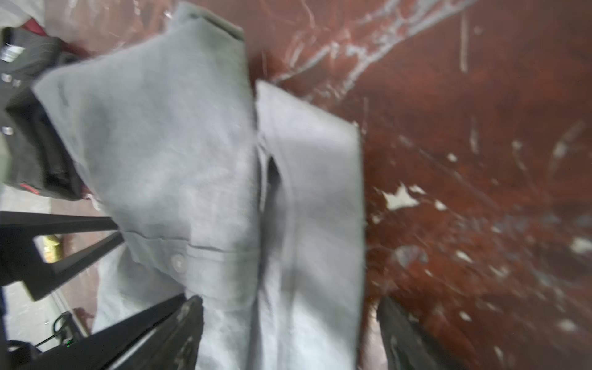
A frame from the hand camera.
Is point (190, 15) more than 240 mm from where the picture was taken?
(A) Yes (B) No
B
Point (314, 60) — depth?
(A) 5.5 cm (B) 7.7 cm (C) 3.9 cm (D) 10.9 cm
D
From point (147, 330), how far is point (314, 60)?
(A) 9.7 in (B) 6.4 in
B
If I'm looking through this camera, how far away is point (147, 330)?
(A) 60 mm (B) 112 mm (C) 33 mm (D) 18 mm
B
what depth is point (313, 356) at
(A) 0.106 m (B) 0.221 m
A
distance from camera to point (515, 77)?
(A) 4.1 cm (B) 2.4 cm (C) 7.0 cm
C
